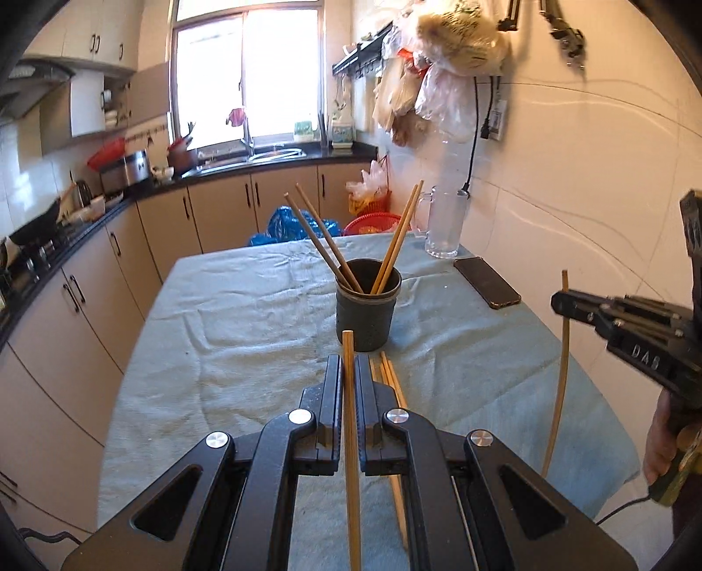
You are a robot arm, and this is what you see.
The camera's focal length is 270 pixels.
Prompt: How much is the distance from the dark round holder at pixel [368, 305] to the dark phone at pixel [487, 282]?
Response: They're about 31.4 centimeters apart.

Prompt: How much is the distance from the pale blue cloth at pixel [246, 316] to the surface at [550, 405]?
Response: They're about 47.7 centimeters apart.

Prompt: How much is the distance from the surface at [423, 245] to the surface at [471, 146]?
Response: They're about 36.9 centimeters apart.

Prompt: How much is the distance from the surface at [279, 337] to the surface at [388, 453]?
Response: They're about 33.2 centimeters apart.

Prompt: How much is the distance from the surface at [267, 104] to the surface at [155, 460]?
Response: They're about 208.0 centimeters apart.

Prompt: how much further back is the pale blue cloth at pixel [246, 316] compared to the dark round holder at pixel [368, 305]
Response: 10.3 centimeters farther.

